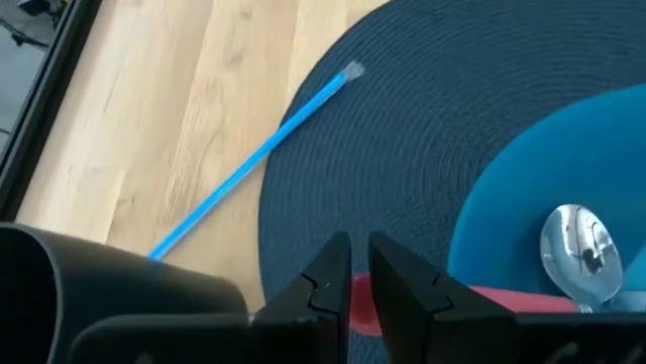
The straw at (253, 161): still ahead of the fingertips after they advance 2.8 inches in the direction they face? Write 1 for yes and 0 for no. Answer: 1
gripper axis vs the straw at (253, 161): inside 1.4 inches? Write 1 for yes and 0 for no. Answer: 0
